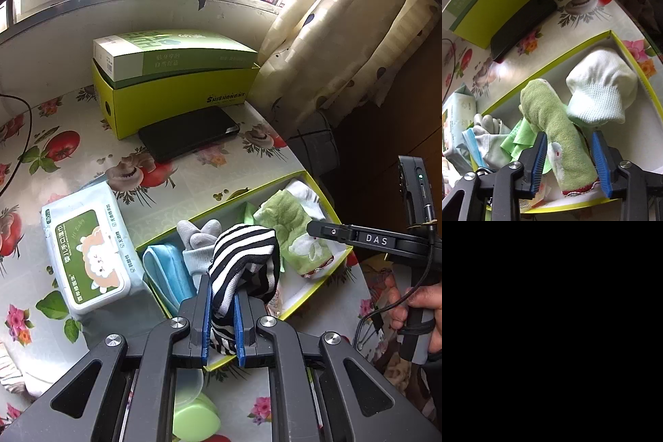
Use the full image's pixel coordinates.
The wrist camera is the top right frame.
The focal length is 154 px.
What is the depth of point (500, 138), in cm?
18.4
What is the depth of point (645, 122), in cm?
14.2
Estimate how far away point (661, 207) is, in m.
0.052
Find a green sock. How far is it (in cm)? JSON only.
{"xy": [559, 123], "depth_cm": 12.7}
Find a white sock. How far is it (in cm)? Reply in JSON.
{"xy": [601, 86], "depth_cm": 13.4}
